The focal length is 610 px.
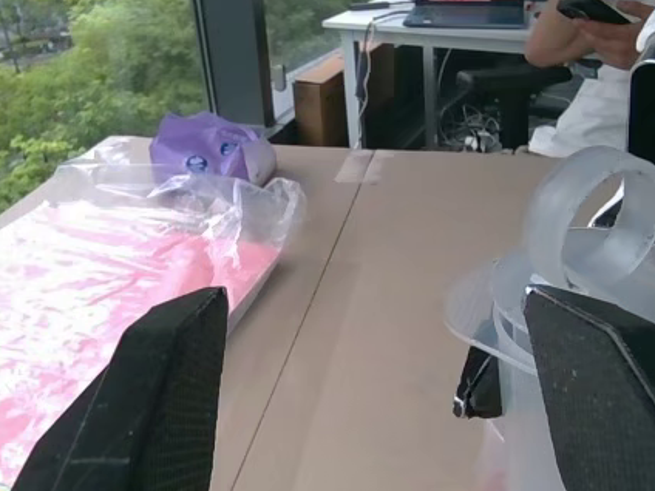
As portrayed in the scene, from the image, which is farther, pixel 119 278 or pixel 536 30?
pixel 536 30

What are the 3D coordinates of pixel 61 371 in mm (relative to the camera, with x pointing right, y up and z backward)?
(-179, -84, -401)

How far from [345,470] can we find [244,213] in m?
0.29

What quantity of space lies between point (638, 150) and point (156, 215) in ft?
1.54

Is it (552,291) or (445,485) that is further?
(445,485)

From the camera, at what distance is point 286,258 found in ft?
1.88

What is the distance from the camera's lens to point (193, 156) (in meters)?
0.66

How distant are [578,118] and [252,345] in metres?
0.83

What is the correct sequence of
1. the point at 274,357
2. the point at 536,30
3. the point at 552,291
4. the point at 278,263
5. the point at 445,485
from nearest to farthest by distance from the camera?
the point at 552,291, the point at 445,485, the point at 274,357, the point at 278,263, the point at 536,30

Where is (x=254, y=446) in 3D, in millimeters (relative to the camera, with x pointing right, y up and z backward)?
(-47, -126, -377)

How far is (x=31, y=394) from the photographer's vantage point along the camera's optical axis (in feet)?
1.25

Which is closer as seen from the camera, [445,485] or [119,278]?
[445,485]

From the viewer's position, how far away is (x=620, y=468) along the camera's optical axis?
7.1cm

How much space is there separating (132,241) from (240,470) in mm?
260

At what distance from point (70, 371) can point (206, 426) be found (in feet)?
1.18

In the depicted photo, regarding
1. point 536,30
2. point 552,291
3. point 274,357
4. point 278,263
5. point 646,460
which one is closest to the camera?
point 646,460

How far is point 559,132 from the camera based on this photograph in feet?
3.57

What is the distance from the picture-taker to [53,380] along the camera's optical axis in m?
0.39

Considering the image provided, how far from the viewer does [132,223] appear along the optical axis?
574mm

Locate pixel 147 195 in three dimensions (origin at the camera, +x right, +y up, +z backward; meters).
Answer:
(-0.179, 0.049, -0.603)

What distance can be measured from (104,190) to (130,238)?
89 millimetres

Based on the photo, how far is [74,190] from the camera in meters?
0.62

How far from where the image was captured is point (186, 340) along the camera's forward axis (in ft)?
0.25
